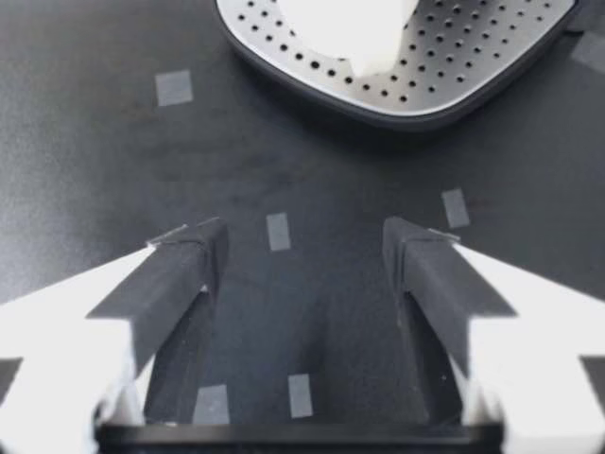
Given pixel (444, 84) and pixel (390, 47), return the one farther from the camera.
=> pixel (444, 84)
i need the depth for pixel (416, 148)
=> approx. 31.3 cm
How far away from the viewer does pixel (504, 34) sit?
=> approx. 28.6 cm
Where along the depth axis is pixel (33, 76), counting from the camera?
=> approx. 33.5 cm
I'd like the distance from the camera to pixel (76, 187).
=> approx. 31.7 cm
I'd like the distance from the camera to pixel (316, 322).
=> approx. 29.4 cm
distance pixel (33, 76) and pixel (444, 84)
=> approx. 22.3 cm
